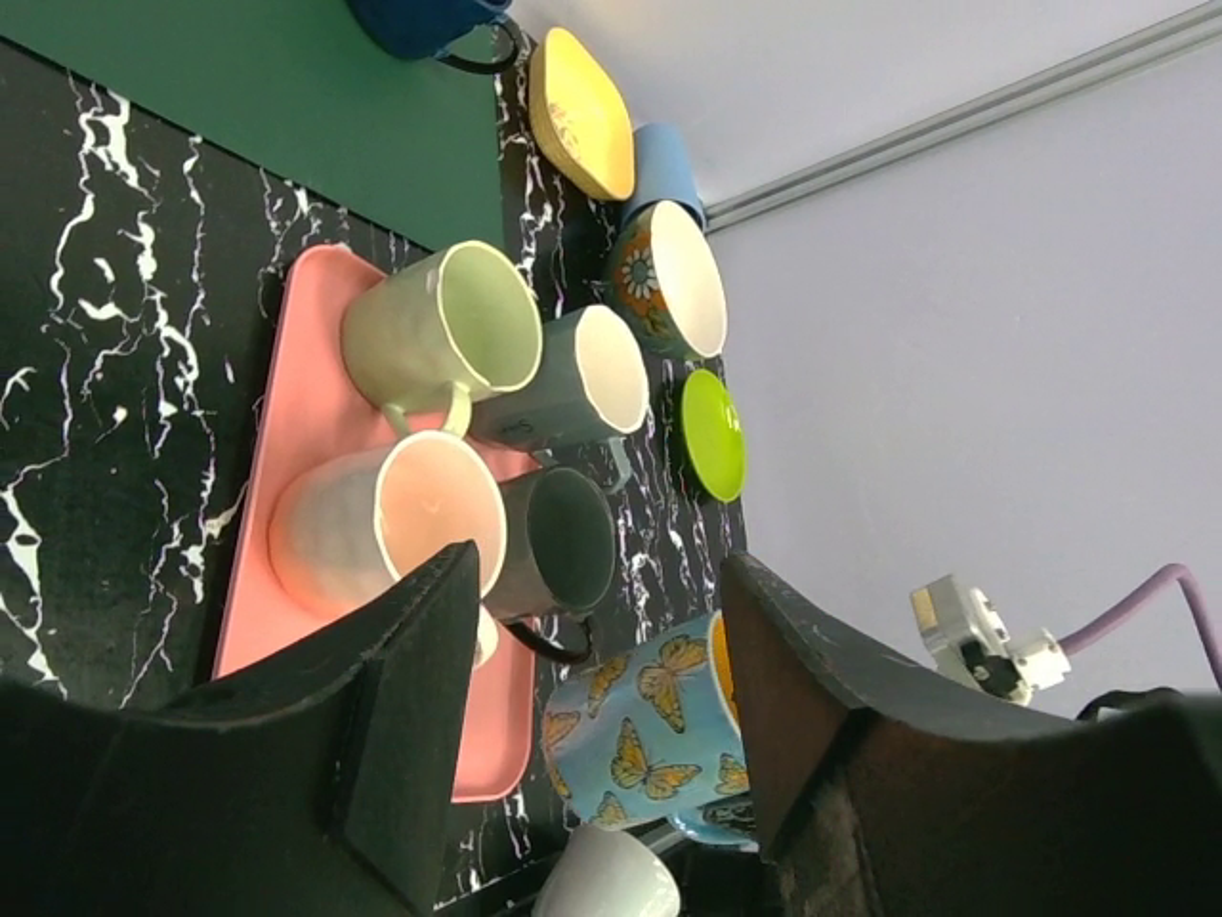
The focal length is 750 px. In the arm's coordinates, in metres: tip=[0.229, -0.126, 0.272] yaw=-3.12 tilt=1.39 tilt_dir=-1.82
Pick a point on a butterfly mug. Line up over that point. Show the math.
Butterfly mug: pixel (642, 740)
Where the gripper would land: (40, 652)
Gap right in the image ~ 0.201 m
Gap up in the image ~ -0.027 m
Image right, in the arm's axes = (cos(yaw), sin(yaw)) = (cos(-3.12), sin(-3.12)) = (-1.000, -0.022)
Image up, in the arm's axes = (-sin(yaw), cos(yaw)) = (0.022, -1.000)
Move = gap right * image right + gap up * image up = 0.201 * (-1.000, -0.022) + (-0.027) * (0.022, -1.000) = (-0.202, 0.023) m
Goal = tip + move = (0.229, -0.126) + (-0.202, 0.023) = (0.027, -0.103) m
Length of the move = sqrt((-0.202)**2 + 0.023**2) = 0.203 m
Lined up before moving (within 0.02 m)? 0.203 >= 0.02, so no
